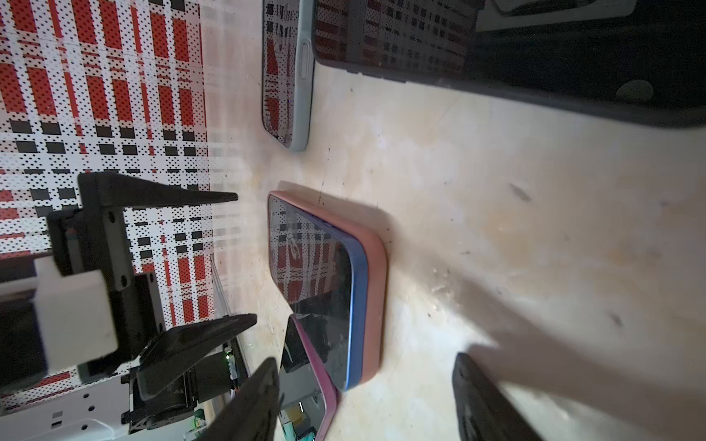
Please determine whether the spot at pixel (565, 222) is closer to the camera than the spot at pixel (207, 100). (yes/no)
Yes
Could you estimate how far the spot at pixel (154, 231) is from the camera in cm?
The spot at pixel (154, 231) is at a depth of 63.7cm.
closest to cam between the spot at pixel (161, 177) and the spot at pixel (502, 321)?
The spot at pixel (161, 177) and the spot at pixel (502, 321) differ in depth, and the closer of them is the spot at pixel (502, 321).
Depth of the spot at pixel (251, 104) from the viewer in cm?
The estimated depth of the spot at pixel (251, 104) from the camera is 28.3cm.
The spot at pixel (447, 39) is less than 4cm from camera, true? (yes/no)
No
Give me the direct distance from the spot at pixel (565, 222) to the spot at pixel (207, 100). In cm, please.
The segment joining the spot at pixel (565, 222) and the spot at pixel (207, 100) has a length of 59.6cm.
